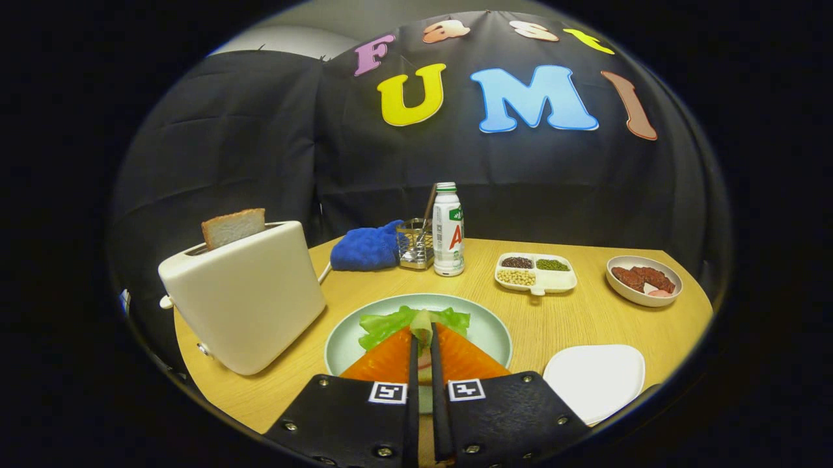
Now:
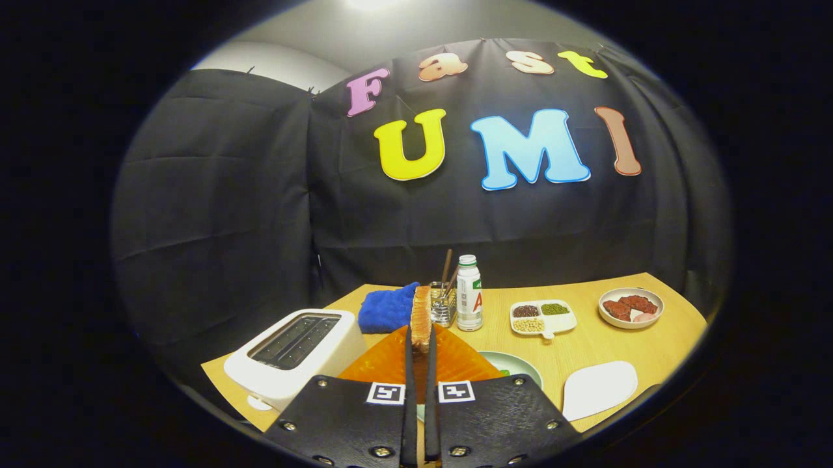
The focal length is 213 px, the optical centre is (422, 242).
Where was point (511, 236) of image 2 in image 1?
[510, 182]
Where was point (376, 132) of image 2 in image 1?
[379, 86]
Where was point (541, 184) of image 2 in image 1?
[544, 129]
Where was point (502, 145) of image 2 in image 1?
[501, 92]
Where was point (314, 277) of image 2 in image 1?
[314, 226]
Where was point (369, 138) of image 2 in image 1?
[372, 92]
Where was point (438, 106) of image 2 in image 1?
[439, 61]
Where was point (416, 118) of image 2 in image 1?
[417, 72]
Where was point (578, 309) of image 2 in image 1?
[580, 270]
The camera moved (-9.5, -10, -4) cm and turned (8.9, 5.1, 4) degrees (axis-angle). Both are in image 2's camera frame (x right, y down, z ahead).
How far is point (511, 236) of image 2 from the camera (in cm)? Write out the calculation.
Match in image 1: (510, 182)
Lens distortion: too large to triangulate
Estimated depth ≈ 63.1 cm
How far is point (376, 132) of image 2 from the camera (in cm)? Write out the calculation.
Match in image 1: (379, 86)
Lens distortion: too large to triangulate
Estimated depth ≈ 78.2 cm
